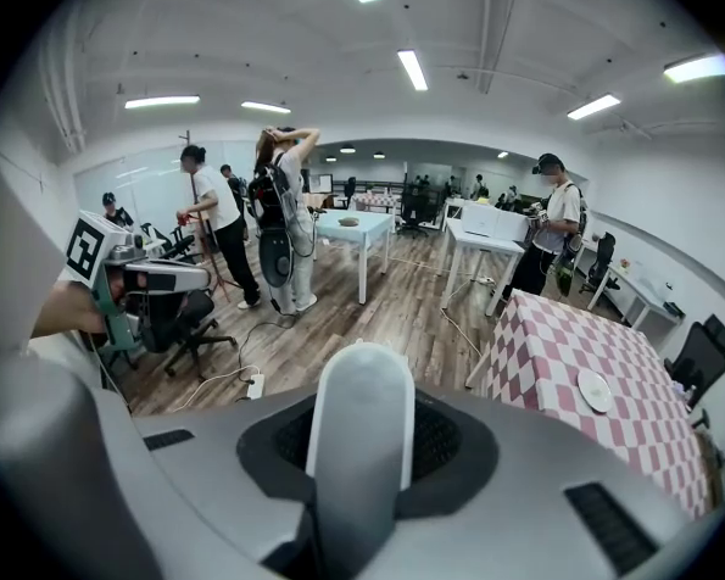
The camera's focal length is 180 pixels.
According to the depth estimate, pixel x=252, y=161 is 3.90m from the camera.
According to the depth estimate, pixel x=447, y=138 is 3.02m from the camera.
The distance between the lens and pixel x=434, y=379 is 1.14m.
